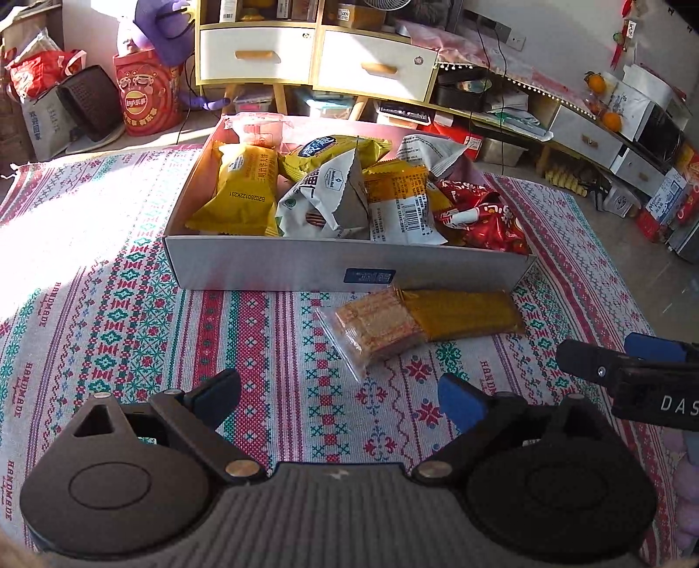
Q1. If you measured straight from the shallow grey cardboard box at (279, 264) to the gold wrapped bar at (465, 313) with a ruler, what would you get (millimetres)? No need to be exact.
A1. That's roughly 125 mm.

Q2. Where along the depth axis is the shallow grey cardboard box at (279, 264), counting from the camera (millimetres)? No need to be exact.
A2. The depth is 189 mm.

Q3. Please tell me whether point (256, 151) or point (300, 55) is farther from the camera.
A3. That's point (300, 55).

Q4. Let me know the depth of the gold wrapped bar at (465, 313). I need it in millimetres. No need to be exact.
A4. I'd say 207 mm.

